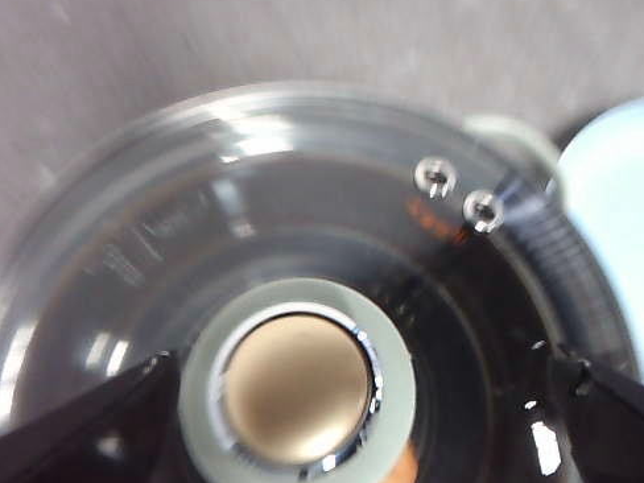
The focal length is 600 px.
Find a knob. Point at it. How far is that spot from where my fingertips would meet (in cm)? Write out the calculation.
Where the fingertips would meet: pixel (365, 365), depth ~ 13.3 cm
Knob: pixel (297, 389), depth ~ 16.2 cm
Ahead = object depth - fingertip depth = 16.2 - 13.3 = 2.9 cm
Right of the fingertips ~ -1.9 cm
Down from the fingertips ~ 1.2 cm
Straight-line distance = sqrt(ahead**2 + right**2 + down**2) = sqrt(2.9**2 + (-1.9)**2 + 1.2**2) = 3.7 cm
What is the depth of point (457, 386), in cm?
27.2
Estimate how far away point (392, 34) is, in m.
0.426
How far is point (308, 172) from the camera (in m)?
0.254
